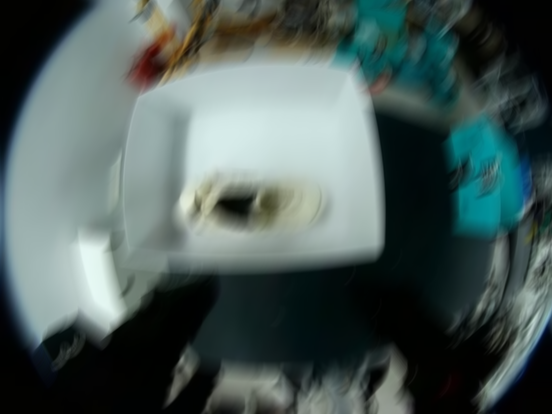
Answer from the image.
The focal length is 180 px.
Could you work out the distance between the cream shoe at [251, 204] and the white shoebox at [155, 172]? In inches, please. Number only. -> 8.8
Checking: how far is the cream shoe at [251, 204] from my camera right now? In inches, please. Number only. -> 10.4
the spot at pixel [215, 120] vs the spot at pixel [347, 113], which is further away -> spot at pixel [215, 120]
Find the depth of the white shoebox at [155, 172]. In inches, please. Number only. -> 11.7
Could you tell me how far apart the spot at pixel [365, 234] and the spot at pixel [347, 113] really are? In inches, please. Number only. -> 8.3
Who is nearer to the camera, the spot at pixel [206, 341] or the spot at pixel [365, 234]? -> spot at pixel [365, 234]
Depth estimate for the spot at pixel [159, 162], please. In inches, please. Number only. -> 12.2
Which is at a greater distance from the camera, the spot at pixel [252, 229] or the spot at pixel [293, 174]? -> spot at pixel [293, 174]
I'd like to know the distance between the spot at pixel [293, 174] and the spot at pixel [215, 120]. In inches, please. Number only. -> 8.2
